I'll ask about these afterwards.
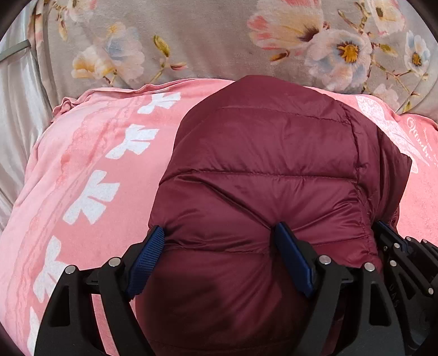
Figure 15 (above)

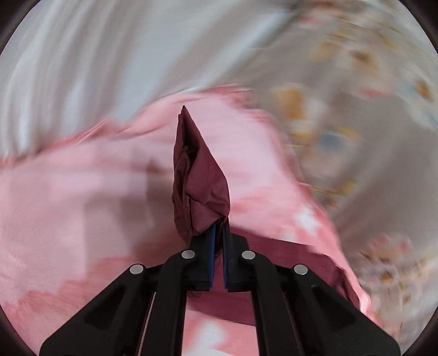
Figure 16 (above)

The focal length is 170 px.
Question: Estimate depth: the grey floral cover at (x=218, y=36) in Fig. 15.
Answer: 293 mm

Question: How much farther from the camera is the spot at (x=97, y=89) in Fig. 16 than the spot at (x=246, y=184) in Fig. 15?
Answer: 78 mm

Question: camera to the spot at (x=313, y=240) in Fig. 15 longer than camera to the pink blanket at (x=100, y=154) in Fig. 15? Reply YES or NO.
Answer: NO

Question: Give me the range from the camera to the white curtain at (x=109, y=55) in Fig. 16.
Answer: 155 mm

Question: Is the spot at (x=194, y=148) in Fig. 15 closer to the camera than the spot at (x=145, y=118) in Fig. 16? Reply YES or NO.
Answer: YES

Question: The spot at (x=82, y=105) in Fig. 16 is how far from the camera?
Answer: 186 mm

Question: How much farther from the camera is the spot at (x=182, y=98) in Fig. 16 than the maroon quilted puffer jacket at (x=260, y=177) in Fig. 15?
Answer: 218 mm

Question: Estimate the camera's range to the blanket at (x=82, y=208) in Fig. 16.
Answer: 147 mm

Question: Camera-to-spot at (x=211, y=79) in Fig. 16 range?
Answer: 343 mm

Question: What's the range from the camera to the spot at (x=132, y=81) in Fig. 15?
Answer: 403 mm

